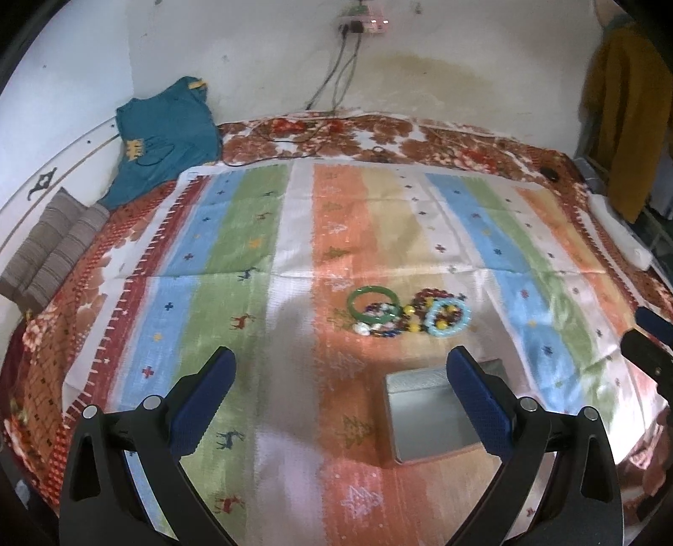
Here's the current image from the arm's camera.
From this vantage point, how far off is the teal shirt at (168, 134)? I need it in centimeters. Depth: 64.7 cm.
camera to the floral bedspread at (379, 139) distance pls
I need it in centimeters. Somewhere near 78.8 cm.
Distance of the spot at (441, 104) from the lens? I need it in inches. Looks like 31.8 in.
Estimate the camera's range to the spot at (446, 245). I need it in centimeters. About 45.5 cm from the camera.
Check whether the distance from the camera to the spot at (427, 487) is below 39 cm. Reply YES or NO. YES
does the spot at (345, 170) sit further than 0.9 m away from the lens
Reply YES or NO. NO
